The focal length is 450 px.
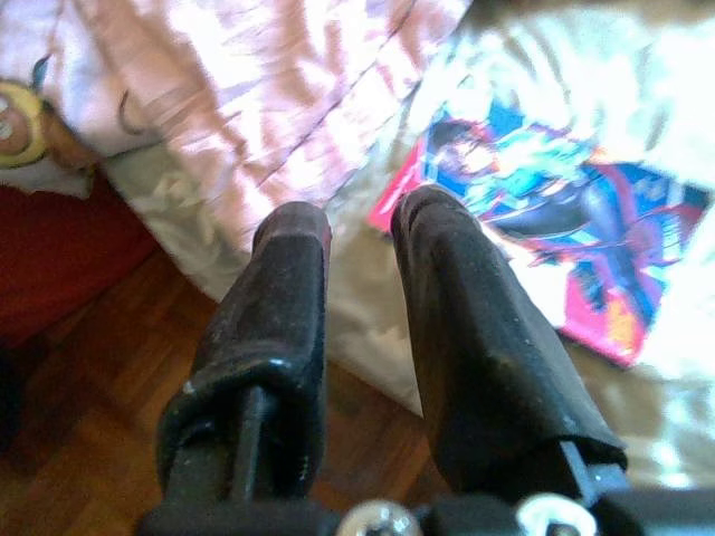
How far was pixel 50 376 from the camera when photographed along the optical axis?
78.2cm

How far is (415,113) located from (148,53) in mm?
216

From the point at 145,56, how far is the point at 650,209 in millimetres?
398

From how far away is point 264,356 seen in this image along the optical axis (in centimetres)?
7.2

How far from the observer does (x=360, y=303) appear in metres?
0.35

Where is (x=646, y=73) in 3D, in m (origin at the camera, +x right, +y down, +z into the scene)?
(0.247, -0.160, 0.372)

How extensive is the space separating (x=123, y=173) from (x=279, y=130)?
176mm

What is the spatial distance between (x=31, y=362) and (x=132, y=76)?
665mm

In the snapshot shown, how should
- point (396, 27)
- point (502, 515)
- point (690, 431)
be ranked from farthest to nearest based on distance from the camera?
1. point (396, 27)
2. point (690, 431)
3. point (502, 515)

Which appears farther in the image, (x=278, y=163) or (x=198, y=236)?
(x=198, y=236)

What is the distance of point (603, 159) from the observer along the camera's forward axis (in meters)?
0.34

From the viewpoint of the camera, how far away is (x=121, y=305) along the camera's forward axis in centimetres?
80.3

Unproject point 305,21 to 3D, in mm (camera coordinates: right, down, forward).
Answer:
(-35, -182, 336)

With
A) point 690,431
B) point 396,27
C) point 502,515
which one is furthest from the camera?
point 396,27

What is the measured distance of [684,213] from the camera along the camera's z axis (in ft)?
1.03

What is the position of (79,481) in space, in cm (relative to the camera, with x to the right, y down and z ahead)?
(-44.4, 35.7, 73.6)

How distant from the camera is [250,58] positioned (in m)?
0.34

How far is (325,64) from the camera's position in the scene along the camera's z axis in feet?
1.11

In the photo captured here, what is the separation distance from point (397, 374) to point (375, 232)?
0.12 meters

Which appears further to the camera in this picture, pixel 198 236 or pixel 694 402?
pixel 198 236

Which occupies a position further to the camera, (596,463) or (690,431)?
(690,431)

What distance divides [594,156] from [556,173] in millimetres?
33

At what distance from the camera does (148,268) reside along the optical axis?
0.82 meters
